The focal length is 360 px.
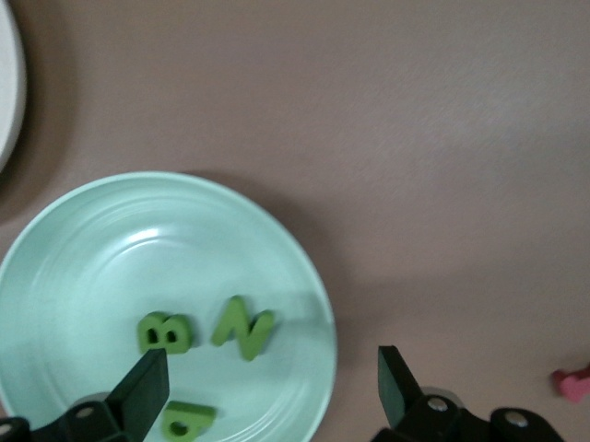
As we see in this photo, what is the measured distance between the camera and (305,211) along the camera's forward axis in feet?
0.701

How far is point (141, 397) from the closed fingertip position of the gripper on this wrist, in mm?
60

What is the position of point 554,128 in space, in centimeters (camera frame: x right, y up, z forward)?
(14.7, 5.4, 20.2)

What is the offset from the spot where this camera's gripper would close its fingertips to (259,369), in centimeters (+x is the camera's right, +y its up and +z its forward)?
(-1.2, -3.2, 5.7)

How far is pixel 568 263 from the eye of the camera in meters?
0.210

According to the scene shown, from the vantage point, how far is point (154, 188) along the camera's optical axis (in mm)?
198

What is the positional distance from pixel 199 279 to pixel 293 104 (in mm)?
119

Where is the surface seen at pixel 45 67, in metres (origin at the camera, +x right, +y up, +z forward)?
(-0.151, 0.093, 0.212)

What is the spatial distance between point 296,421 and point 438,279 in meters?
0.119

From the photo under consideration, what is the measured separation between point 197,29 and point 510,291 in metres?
0.242

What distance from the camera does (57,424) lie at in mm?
100

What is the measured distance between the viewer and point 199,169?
8.43 inches

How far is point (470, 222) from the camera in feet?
0.688

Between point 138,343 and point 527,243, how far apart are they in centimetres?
24.1

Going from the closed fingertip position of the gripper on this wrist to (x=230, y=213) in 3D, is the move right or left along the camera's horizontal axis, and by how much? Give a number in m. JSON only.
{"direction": "left", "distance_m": 0.027}

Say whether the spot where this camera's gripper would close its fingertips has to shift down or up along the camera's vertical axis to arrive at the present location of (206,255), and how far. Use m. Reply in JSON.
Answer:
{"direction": "up", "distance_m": 0.040}

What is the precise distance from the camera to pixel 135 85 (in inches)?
8.29

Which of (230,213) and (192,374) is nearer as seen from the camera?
(230,213)

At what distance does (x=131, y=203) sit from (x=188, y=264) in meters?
0.049

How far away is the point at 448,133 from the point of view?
0.205 meters

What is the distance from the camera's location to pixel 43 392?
0.219m

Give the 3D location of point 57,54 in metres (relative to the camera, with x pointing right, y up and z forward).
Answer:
(-0.143, 0.100, 0.211)

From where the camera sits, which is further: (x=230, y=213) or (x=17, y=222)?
(x=17, y=222)

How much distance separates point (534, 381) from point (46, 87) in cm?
34.8
